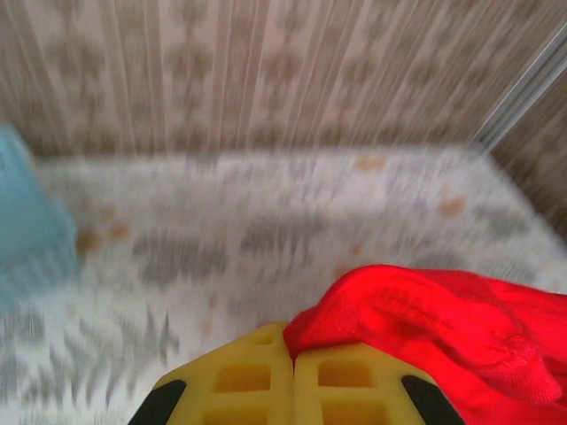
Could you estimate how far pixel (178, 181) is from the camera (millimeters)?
557 millimeters
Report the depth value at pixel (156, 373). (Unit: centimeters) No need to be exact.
38 centimeters
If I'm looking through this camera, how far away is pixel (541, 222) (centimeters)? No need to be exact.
70 centimeters
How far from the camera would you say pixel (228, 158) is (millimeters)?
614 millimeters
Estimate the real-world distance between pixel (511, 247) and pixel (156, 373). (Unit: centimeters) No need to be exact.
63 centimeters
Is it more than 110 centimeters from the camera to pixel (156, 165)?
No
